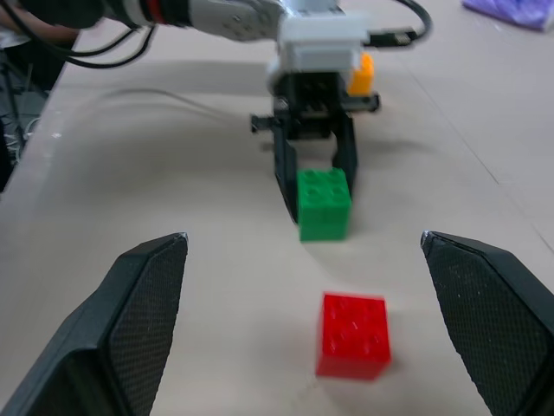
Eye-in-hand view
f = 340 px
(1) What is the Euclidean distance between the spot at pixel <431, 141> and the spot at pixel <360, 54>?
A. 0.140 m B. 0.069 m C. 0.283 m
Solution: A.
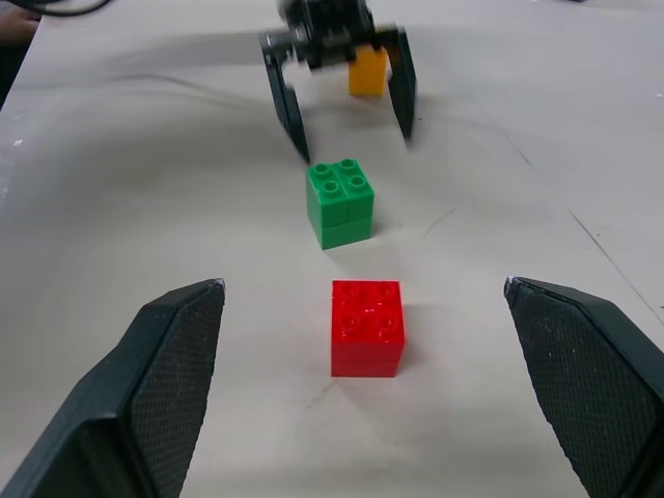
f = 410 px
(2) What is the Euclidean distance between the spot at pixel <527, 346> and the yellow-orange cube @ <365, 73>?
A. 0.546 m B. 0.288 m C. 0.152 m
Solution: B.
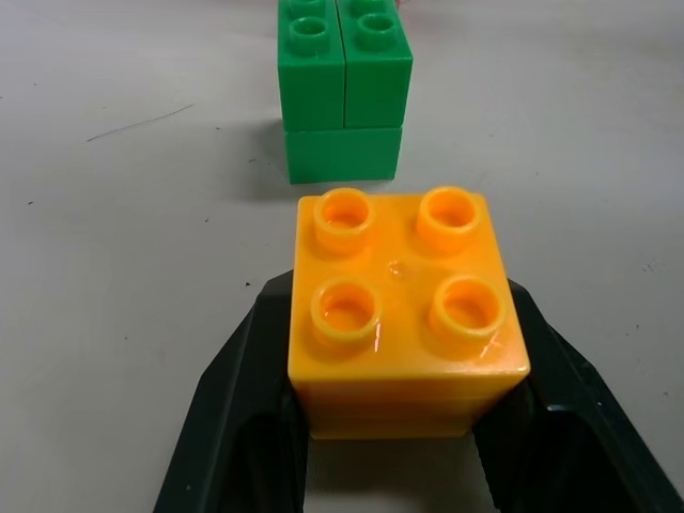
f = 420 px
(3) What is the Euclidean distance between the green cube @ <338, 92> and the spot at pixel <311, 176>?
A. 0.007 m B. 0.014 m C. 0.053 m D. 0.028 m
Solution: D.
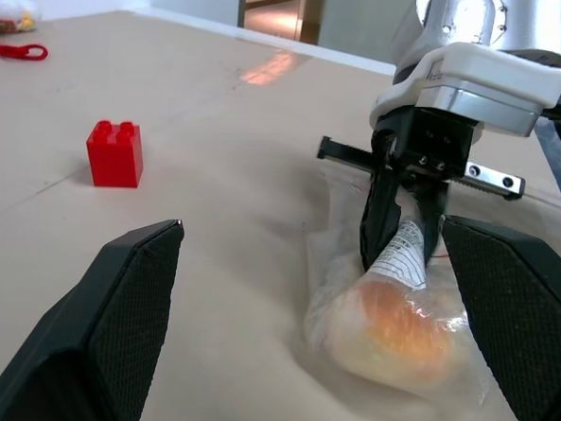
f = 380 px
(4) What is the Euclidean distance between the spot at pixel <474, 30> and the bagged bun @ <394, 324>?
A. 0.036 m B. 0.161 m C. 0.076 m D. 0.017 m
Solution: B.
